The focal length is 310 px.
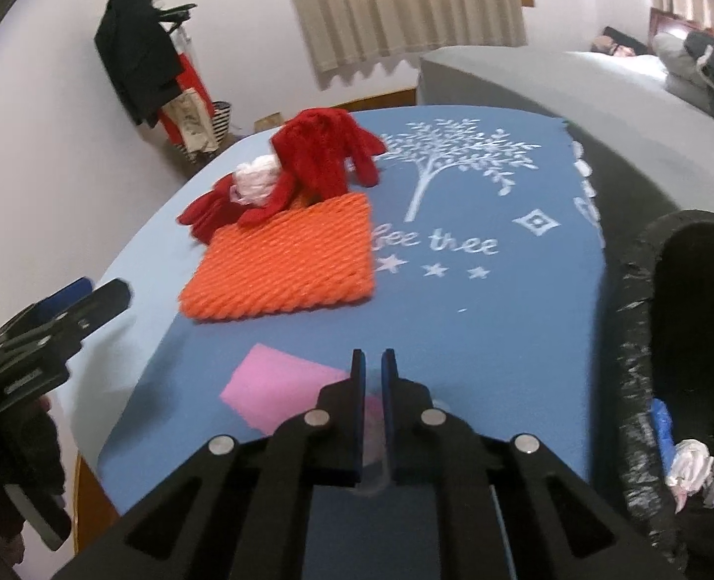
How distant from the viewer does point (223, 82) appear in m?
1.603

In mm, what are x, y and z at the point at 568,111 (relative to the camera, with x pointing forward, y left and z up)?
(455, -455, 389)

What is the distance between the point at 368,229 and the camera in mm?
202

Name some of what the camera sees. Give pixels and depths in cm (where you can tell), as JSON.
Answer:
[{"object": "flat pink paper square", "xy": [278, 388], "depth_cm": 15.8}, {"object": "black plastic bag", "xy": [636, 357]}, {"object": "blue tablecloth", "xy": [468, 317], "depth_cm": 15.5}]

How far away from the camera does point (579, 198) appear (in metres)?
0.196

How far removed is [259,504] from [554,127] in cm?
43.2

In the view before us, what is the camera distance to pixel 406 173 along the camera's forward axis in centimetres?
26.8

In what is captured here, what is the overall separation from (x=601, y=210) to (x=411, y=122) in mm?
407

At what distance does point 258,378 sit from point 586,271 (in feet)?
0.688

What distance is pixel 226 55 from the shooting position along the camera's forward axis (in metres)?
1.454

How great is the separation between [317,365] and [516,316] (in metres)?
0.111

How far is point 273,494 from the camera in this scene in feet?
0.172

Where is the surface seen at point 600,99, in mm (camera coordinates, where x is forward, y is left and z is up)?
(442, -586, 463)

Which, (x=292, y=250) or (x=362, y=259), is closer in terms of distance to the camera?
(x=362, y=259)

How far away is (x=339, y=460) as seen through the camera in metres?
0.068

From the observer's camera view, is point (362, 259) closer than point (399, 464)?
No

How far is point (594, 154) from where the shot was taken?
0.399 meters
